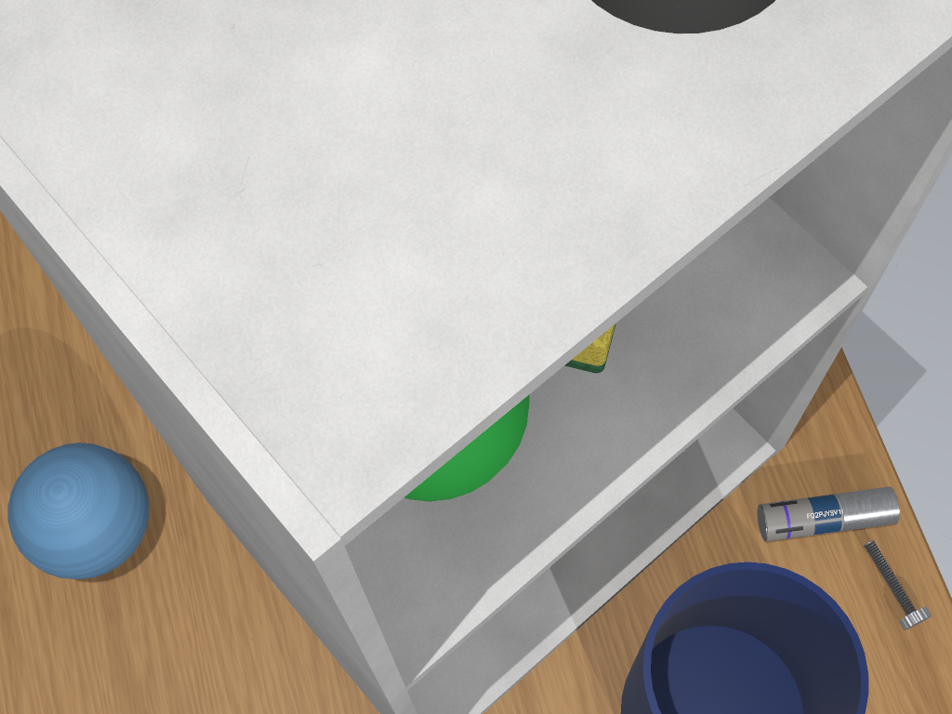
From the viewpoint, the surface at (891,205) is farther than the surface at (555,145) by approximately 14.3 cm.
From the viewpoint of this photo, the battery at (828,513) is 63.9 cm away.
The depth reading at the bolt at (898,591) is 63.3 cm.
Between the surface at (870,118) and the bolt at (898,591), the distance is 28.9 cm.
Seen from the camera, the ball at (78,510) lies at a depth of 60.3 cm.
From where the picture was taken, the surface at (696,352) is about 48.5 cm away.
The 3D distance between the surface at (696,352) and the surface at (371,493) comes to 23.6 cm.
